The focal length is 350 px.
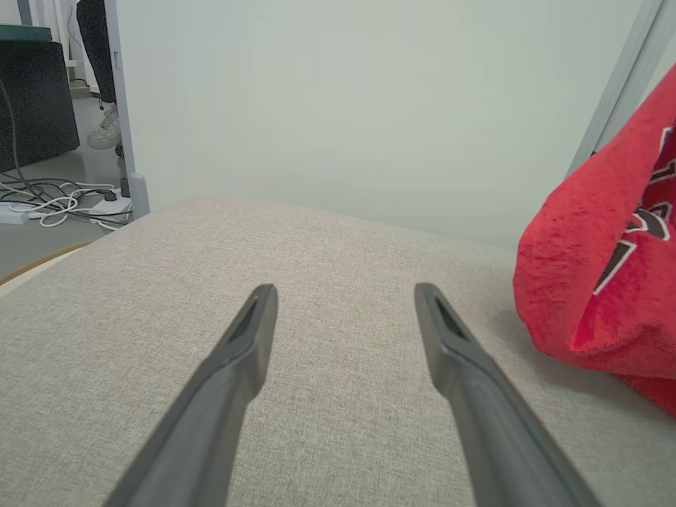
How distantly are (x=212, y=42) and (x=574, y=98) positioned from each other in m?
0.697

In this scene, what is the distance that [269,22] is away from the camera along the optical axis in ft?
2.120

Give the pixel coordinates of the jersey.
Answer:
(650, 317)

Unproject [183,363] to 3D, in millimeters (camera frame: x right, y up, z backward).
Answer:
(-103, -74, -238)

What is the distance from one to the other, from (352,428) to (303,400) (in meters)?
0.035

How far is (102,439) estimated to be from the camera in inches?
7.69

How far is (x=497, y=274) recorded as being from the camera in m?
0.390

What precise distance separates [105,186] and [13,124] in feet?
1.135

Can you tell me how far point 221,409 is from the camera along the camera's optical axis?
0.222 feet

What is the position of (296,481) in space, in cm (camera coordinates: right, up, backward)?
(-2.2, -12.0, -18.6)

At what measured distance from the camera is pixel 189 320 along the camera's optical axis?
27.2cm

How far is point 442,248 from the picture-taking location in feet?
1.446

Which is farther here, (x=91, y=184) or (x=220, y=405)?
(x=91, y=184)

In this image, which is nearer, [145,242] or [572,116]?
[145,242]

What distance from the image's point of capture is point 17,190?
3.929ft

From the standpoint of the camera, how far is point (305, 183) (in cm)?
78.8

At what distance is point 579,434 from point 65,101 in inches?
75.23

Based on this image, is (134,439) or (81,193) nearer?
(134,439)
